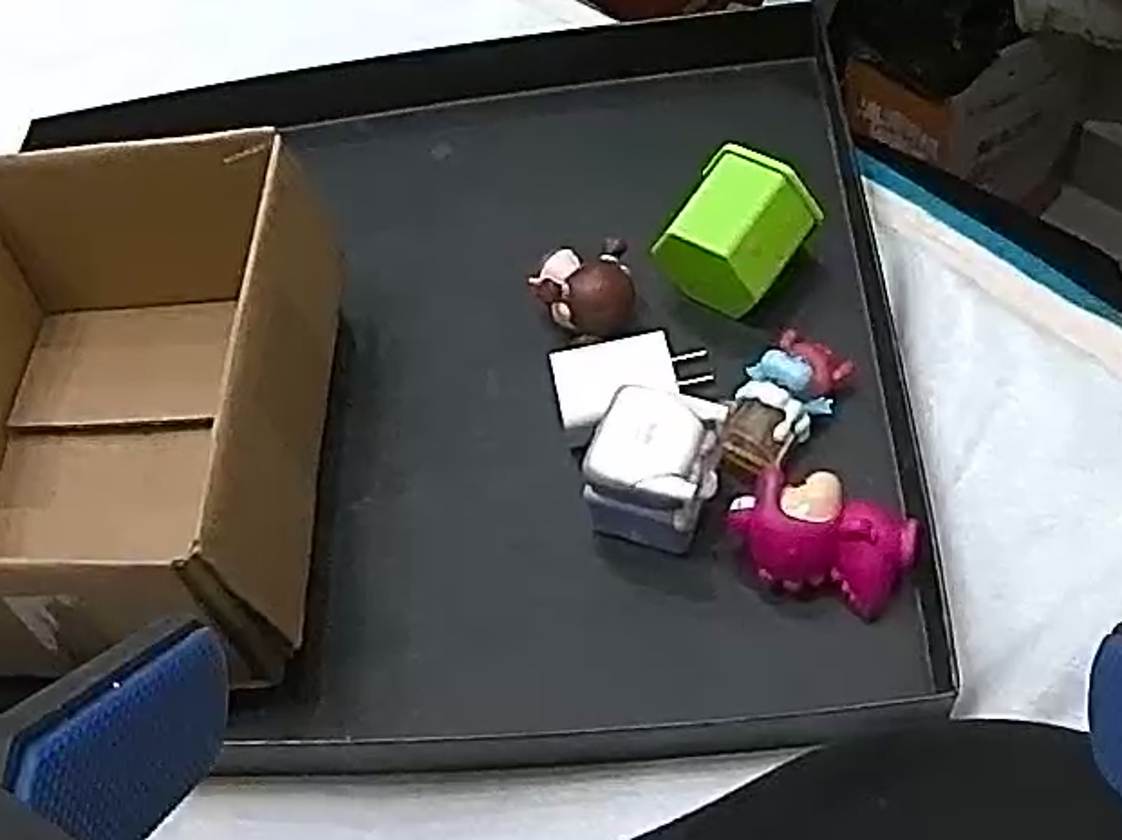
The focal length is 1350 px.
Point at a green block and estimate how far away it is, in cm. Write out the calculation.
Location: (736, 230)
Edges: (694, 303), (785, 163)
Size in pixels = sqrt((785 - 694)^2 + (303 - 163)^2) = 167 px
Real size ≈ 6.4 cm
Distance = focal length * real size / size in pixels = 1350 * 6.4 / 167 = 51.7 cm
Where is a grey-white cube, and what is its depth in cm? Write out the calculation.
Location: (653, 463)
Edges: (628, 543), (674, 393)
Size in pixels = sqrt((674 - 628)^2 + (543 - 393)^2) = 157 px
Real size ≈ 5.5 cm
Distance = focal length * real size / size in pixels = 1350 * 5.5 / 157 = 47.3 cm
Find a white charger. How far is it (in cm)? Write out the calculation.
Location: (617, 380)
Edges: (558, 405), (671, 348)
Size in pixels = sqrt((671 - 558)^2 + (405 - 348)^2) = 127 px
Real size ≈ 4.7 cm
Distance = focal length * real size / size in pixels = 1350 * 4.7 / 127 = 50.0 cm
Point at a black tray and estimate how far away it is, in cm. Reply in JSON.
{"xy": [436, 719], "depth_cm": 42.9}
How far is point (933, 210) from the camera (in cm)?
56.4
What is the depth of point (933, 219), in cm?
54.4
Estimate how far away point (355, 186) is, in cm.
59.7
